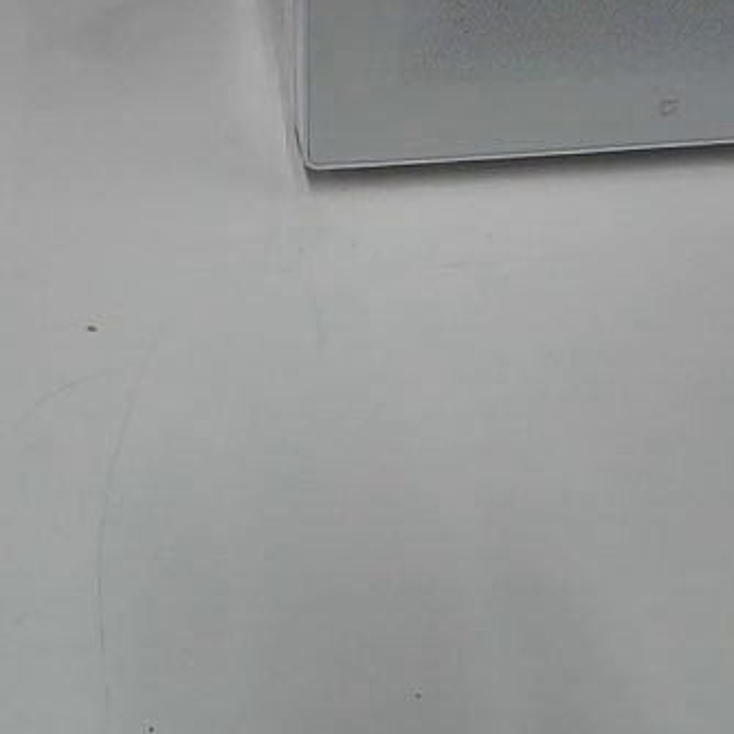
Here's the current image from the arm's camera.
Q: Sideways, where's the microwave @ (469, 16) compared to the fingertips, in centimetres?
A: 6.5 to the right
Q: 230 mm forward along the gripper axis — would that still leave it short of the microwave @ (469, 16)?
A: yep
